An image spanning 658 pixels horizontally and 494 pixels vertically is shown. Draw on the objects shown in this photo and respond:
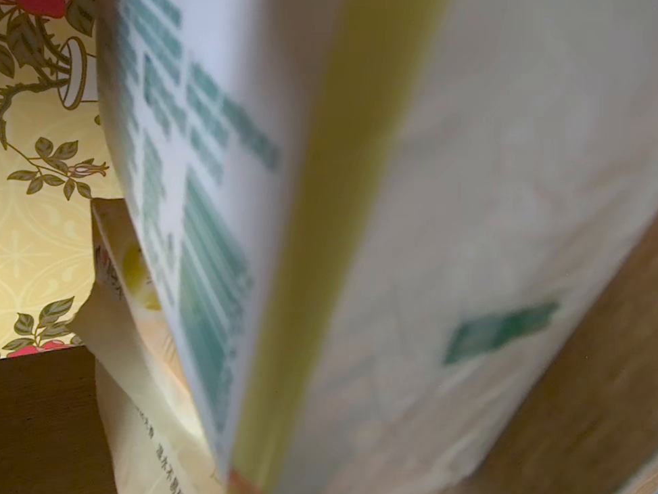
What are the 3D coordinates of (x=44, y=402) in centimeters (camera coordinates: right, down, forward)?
(-17.9, 9.1, 27.3)

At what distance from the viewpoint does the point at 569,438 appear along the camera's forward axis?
0.262 ft

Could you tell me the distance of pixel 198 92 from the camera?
53mm

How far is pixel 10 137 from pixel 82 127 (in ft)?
0.208

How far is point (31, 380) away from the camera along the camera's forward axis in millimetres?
282

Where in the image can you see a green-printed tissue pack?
(444, 152)

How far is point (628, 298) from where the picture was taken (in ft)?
0.233

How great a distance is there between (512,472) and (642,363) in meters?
0.032

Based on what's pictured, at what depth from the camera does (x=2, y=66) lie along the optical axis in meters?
0.368

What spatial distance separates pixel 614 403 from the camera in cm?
7.4

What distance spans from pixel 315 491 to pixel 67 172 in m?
0.500

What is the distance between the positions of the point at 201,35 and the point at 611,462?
8.3 cm

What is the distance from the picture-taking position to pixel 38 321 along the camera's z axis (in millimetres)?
583

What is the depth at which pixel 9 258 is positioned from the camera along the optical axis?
501mm

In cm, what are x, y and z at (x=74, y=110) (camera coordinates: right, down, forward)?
(-24.5, -12.2, 42.1)
